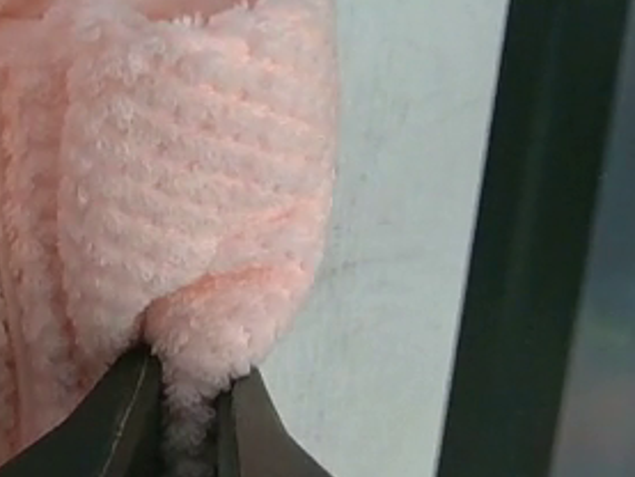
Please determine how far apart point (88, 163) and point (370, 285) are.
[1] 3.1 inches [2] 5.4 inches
[2]
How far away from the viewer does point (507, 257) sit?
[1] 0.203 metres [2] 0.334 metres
[2]
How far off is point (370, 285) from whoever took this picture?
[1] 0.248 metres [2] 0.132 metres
[1]
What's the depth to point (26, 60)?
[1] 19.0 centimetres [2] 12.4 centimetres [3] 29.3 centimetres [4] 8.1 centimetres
[2]
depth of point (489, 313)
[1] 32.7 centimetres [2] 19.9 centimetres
[1]
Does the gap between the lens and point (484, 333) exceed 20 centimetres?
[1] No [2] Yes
[2]
